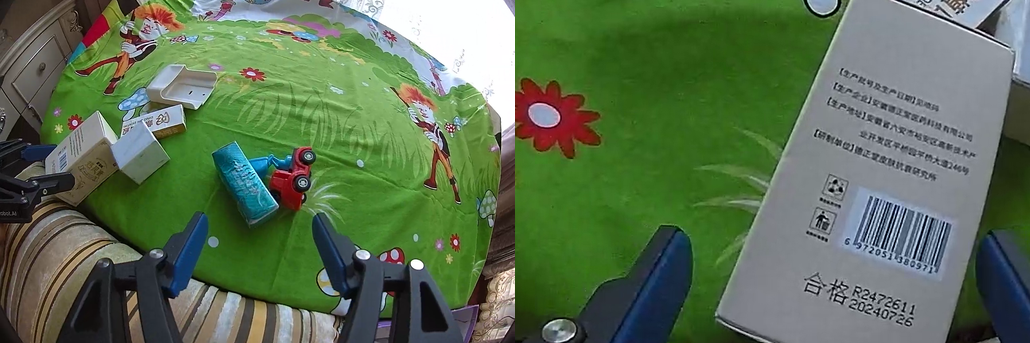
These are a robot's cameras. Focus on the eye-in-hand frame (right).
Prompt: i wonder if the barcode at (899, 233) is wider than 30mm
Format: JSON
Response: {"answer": false}

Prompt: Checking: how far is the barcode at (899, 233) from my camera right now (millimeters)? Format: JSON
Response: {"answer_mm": 109}

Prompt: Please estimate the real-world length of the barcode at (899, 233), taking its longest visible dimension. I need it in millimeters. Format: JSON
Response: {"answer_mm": 24}

